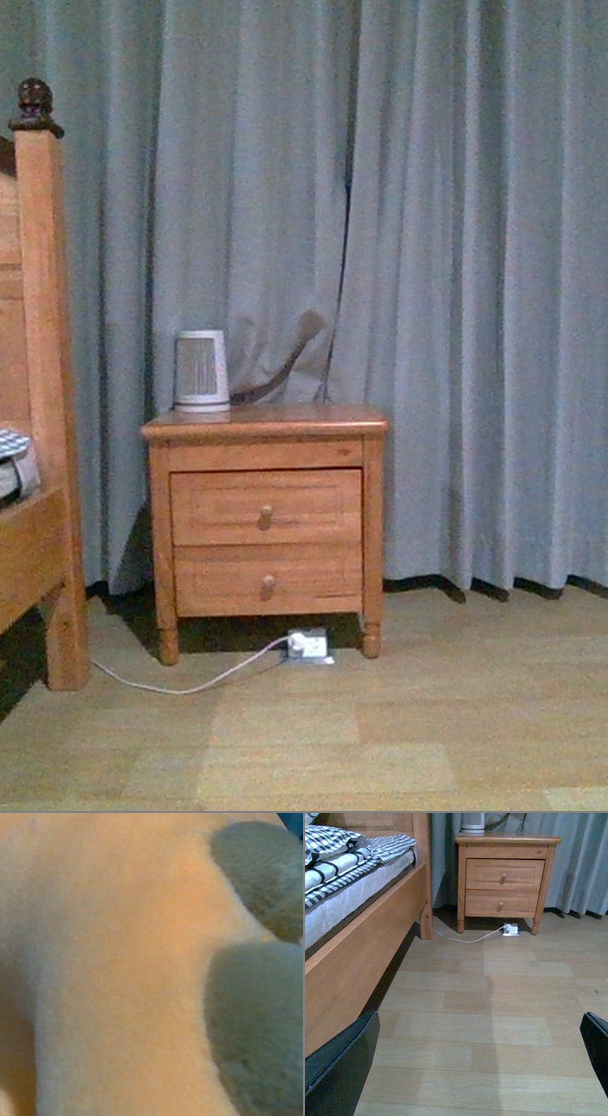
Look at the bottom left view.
From this vantage point, how far off is the point at (119, 834)?
A) 18.0 cm
B) 8.2 cm
C) 12.1 cm
D) 5.5 cm
B
Camera-to-orange-yellow plush animal seen at (102, 952) range?
A) 6.7 cm
B) 3.6 cm
A
Distance of the point at (201, 840) from the lens?
A) 7.6 cm
B) 15.1 cm
A
From the point at (280, 1069), how far is the orange-yellow plush animal seen at (102, 952)?
A) 1.4 cm
B) 4.9 cm
C) 2.6 cm
D) 0.8 cm
C
Depth of the point at (138, 909) from the viewer?
A) 6.8 cm
B) 3.9 cm
A
I'd like to know the distance between the point at (138, 909) and the point at (217, 904).
A) 1.1 cm
B) 8.2 cm
C) 4.1 cm
D) 2.1 cm
A
From the camera, how far is the point at (280, 1069)?
A) 9.9 cm
B) 3.2 cm
C) 5.6 cm
D) 1.8 cm
C
